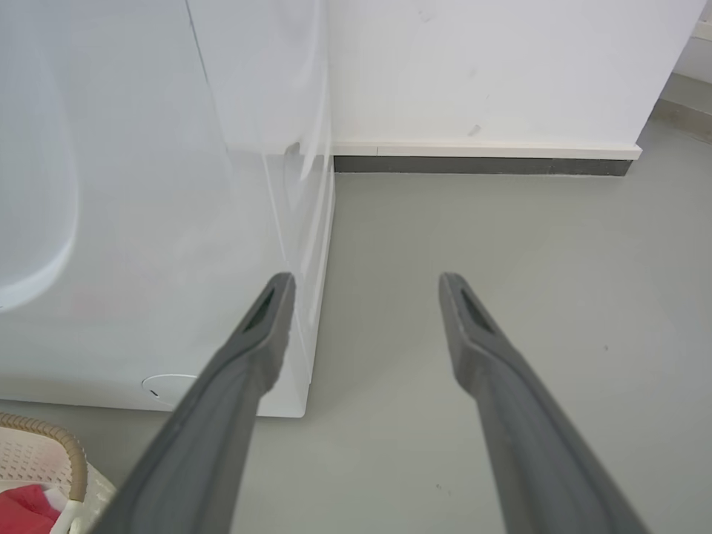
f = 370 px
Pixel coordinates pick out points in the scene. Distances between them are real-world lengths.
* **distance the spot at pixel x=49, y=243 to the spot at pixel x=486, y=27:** 29 inches.
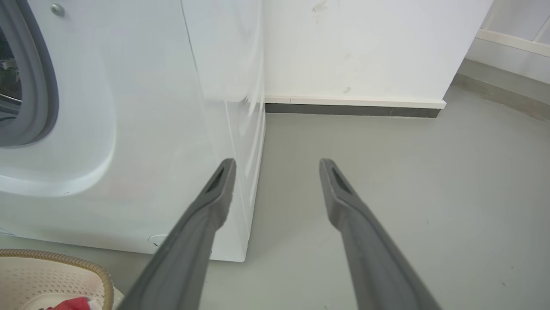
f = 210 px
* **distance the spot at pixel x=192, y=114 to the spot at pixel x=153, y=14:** 3 inches.
